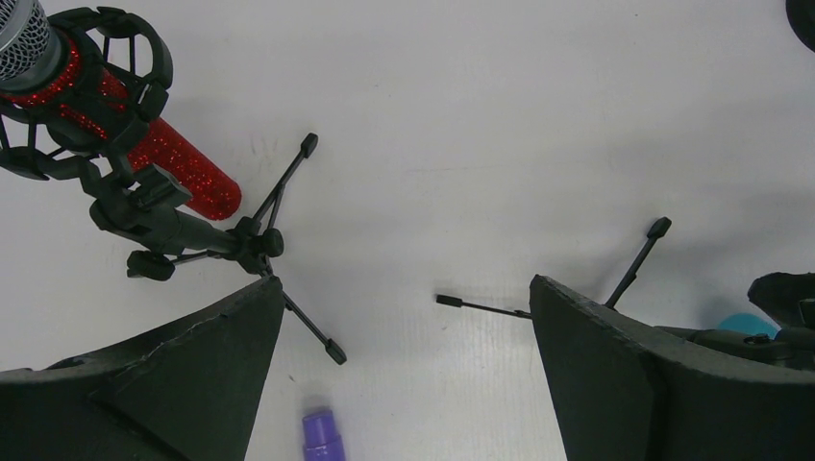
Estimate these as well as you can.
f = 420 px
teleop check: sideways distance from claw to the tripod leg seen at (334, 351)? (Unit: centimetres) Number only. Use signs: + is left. 6.3
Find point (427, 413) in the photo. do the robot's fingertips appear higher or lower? higher
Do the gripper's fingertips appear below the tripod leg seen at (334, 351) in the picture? no
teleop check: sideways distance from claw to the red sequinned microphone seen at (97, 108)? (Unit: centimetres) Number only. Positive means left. 14.7
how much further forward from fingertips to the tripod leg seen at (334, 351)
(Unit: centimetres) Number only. 6.4
